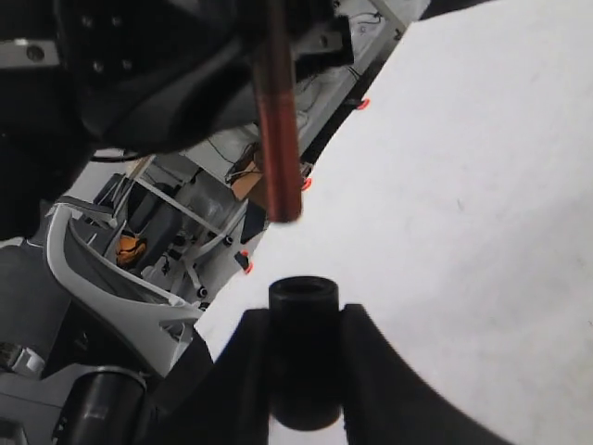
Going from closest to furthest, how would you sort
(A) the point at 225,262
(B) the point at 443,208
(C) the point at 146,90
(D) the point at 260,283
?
(C) the point at 146,90, (B) the point at 443,208, (D) the point at 260,283, (A) the point at 225,262

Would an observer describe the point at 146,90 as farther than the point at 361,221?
No

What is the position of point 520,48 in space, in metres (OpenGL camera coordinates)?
(0.233, 0.162, -0.483)

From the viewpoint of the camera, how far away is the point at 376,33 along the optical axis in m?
2.296

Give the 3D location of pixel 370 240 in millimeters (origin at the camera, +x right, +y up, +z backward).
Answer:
(77, -40, -490)

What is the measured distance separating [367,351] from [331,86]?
7.865ft

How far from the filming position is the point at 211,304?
27.54 inches

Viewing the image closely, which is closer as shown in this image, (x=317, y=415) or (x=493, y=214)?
(x=317, y=415)

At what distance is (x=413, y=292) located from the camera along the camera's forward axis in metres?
0.399

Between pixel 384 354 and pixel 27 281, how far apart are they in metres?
1.331

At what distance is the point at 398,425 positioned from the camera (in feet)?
0.222

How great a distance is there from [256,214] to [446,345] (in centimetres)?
241.0

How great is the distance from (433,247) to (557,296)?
0.124 metres

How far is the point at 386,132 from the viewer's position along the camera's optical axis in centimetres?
59.7

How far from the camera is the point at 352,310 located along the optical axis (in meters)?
0.111

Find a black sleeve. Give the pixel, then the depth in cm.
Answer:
[303,356], 10.4 cm

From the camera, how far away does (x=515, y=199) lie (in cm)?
37.3

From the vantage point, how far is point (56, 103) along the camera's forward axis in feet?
0.520
